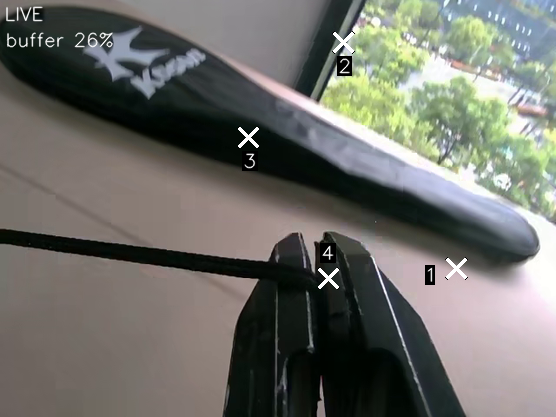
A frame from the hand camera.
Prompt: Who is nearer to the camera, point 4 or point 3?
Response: Point 4.

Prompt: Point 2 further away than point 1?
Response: Yes.

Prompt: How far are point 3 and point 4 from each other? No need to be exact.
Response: 30 cm.

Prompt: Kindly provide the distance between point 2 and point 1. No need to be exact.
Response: 85 cm.

